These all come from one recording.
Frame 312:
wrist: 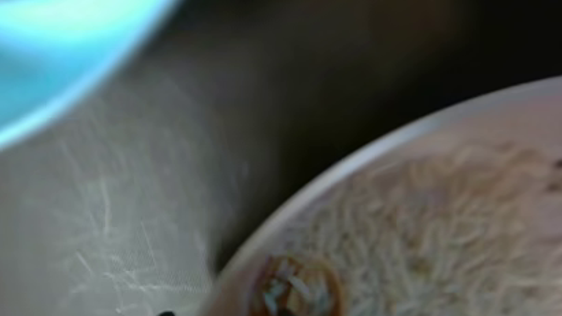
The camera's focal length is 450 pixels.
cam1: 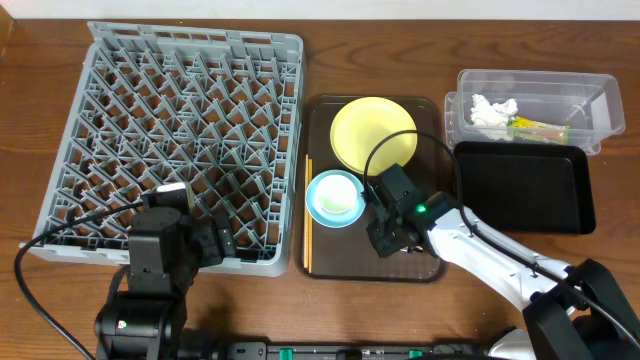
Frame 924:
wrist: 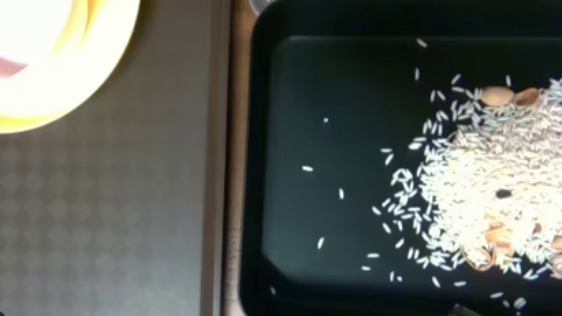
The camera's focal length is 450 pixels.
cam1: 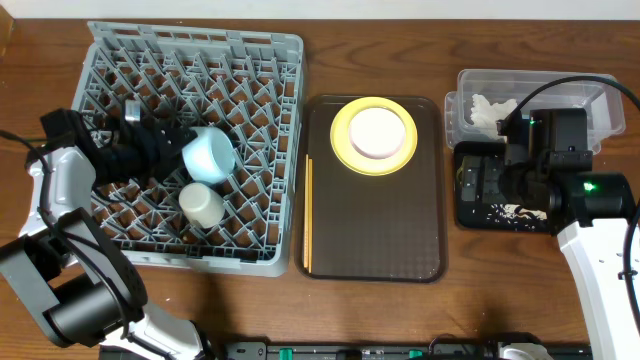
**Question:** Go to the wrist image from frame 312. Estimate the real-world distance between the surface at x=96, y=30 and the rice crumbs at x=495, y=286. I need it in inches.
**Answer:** 4.3 inches.

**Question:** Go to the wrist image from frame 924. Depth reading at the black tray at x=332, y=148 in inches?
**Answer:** 11.2 inches.

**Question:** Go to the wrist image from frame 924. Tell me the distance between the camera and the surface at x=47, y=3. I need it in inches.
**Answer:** 11.2 inches.

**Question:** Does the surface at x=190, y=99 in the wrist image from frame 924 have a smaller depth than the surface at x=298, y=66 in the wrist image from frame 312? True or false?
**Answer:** False.

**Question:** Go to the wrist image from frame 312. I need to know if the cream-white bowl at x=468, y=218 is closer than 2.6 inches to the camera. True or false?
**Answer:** False.

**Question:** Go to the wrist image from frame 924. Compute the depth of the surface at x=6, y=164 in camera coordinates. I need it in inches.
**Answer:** 11.2 inches.

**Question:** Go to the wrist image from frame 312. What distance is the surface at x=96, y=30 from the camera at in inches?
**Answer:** 3.9 inches.

